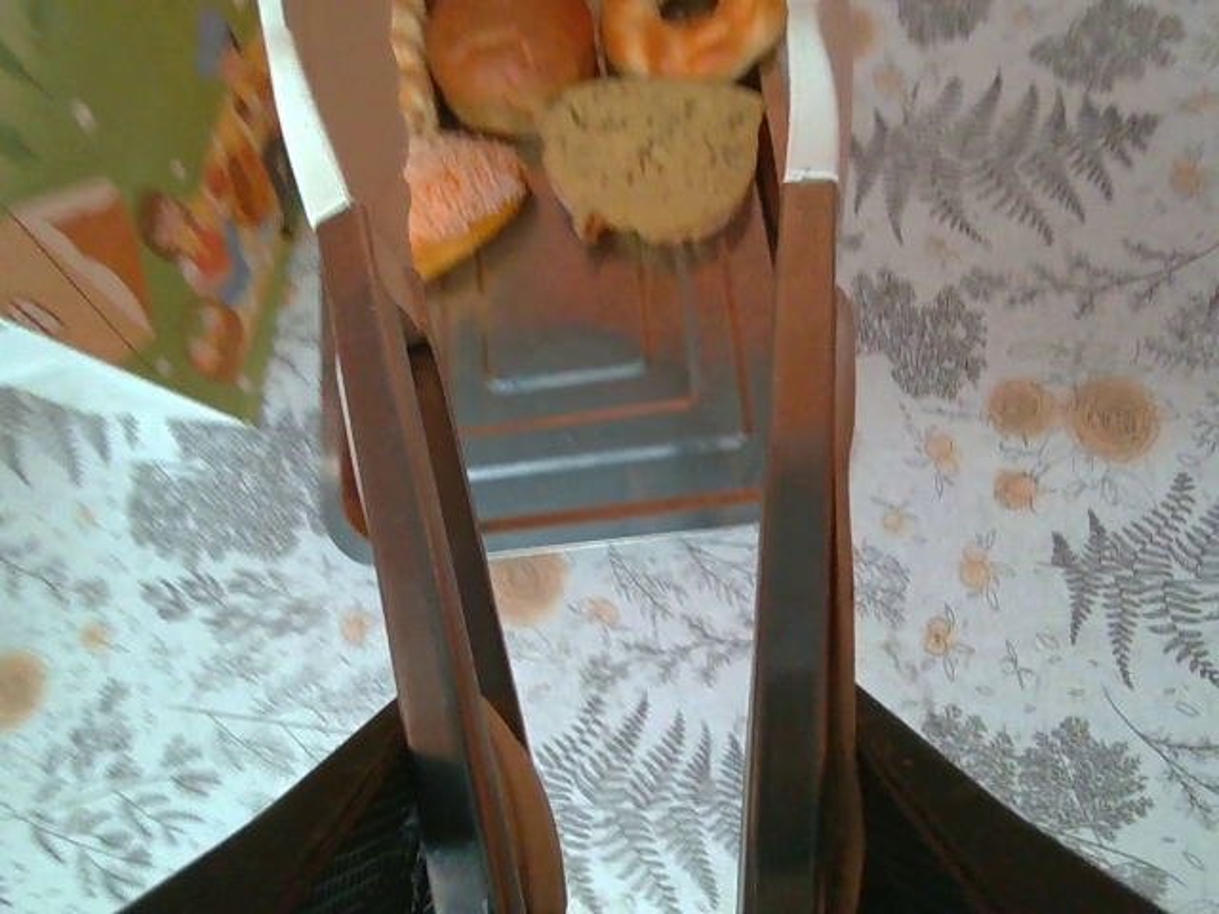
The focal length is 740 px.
In the camera's frame, with x forward, y right, z down, what is the (x, y, z) position of the bread in metres?
Answer:
(0.378, 0.019, -0.159)
